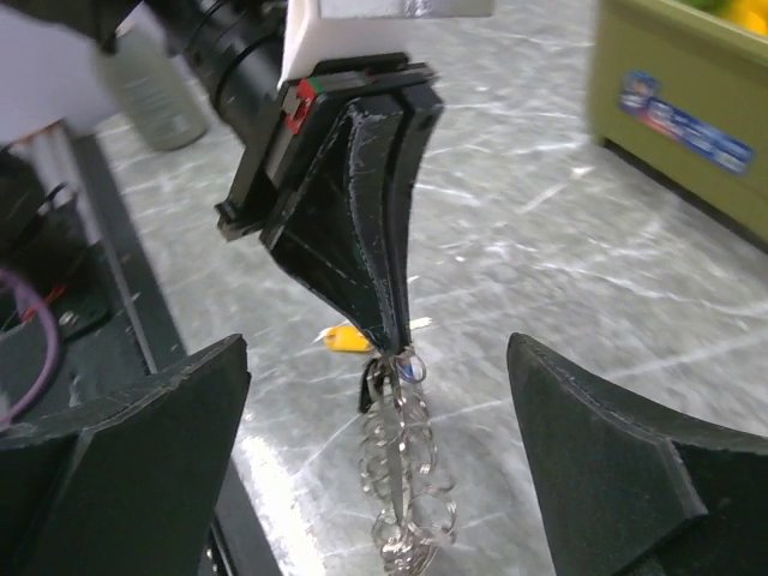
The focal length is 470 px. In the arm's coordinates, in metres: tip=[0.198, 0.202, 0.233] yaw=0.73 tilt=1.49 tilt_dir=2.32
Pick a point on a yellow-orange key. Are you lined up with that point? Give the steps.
Yellow-orange key: at (342, 339)
Going straight down, the gripper lands at: (435, 494)
Offset right in the picture: about -0.074 m
Offset up in the picture: about 0.125 m
Picture right, in the arm's axes = (cos(yaw), sin(yaw)) = (cos(0.73), sin(0.73)) = (0.745, 0.667)
Picture up, in the arm's axes = (-sin(yaw), cos(yaw)) = (-0.667, 0.745)
Move = offset right * picture right + offset up * picture up = -0.074 * (0.745, 0.667) + 0.125 * (-0.667, 0.745) = (-0.139, 0.044) m
Goal = tip + move = (0.198, 0.202) + (-0.139, 0.044) = (0.059, 0.246) m
Length of the move = sqrt((-0.139)^2 + 0.044^2) = 0.146 m
Lined up (within 0.02 m)? 0.146 >= 0.02, so no
